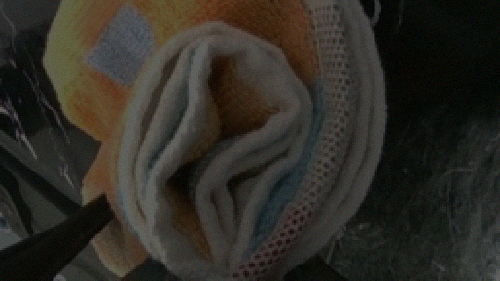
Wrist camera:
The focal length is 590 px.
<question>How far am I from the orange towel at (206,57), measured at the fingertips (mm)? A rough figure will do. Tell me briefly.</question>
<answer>About 55 mm from the orange towel at (206,57).</answer>
